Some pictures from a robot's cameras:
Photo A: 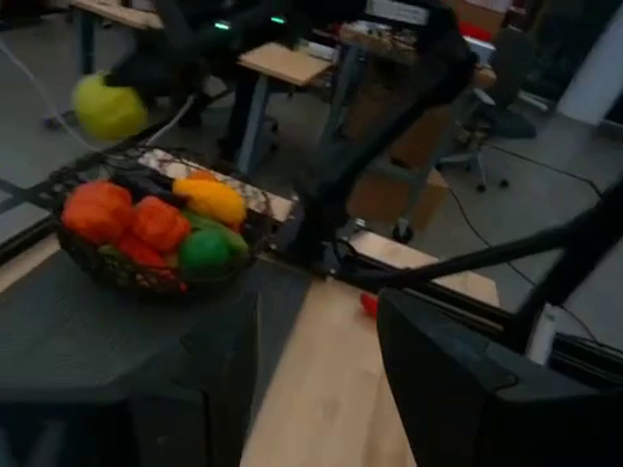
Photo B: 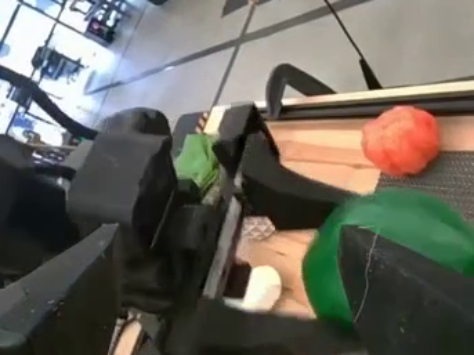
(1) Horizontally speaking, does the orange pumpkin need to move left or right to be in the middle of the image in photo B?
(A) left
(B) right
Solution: (A)
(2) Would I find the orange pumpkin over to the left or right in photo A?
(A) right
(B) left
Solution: (B)
